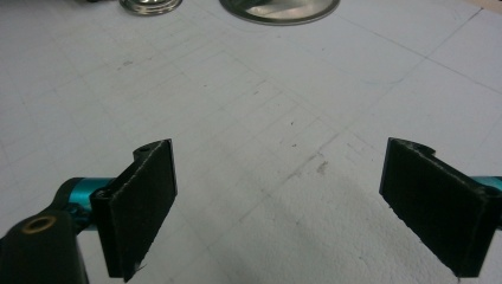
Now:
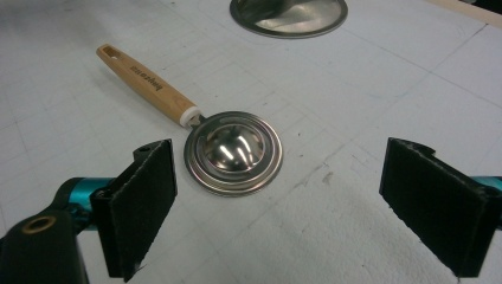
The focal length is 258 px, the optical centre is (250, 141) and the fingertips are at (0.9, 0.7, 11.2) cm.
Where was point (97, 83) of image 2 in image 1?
[79, 74]
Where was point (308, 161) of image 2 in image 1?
[301, 151]
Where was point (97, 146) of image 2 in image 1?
[79, 139]
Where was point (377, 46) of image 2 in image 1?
[371, 32]
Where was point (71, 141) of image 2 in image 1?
[51, 135]
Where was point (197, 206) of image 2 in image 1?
[186, 200]
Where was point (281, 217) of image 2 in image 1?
[274, 209]
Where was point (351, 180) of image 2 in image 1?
[346, 169]
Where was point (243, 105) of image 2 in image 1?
[233, 95]
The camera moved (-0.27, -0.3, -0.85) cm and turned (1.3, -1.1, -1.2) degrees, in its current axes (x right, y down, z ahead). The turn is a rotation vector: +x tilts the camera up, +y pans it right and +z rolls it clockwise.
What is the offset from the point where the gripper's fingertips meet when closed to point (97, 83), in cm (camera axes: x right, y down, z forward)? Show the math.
Same point in image 1: (79, 74)
Lens distortion: small
With the camera's turn undone = (79, 74) rotated by (-1.3, 1.1, 1.2) degrees = (88, 78)
Disparity in x = 88 − 97 = -9 px, too small to triangulate
Depth ≈ 24.5 cm
Right of the camera ≈ -14.7 cm
Down from the camera ≈ -5.6 cm
Offset = (right, down, depth) − fingertips = (-14.7, -5.6, 24.5) − (0.9, 0.7, 11.2) = (-15.6, -6.3, 13.3) cm
Would the fingertips close on that exact spot? no
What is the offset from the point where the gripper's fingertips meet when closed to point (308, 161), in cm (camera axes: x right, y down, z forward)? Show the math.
Same point in image 1: (301, 151)
Lens distortion: small
With the camera's turn undone = (301, 151) rotated by (-1.3, 1.1, 1.2) degrees = (306, 158)
Disparity in y = 158 − 161 = -3 px, too small to triangulate
Depth ≈ 18.7 cm
Right of the camera = (x − centre x) × depth / focal length = (308 − 250) × 18.7 / 258 = 4.2 cm
Down from the camera = (y − centre y) × depth / focal length = (161 − 141) × 18.7 / 258 = 1.4 cm
Offset = (right, down, depth) − fingertips = (4.2, 1.4, 18.7) − (0.9, 0.7, 11.2) = (3.3, 0.7, 7.5) cm
Would the fingertips close on that exact spot? no
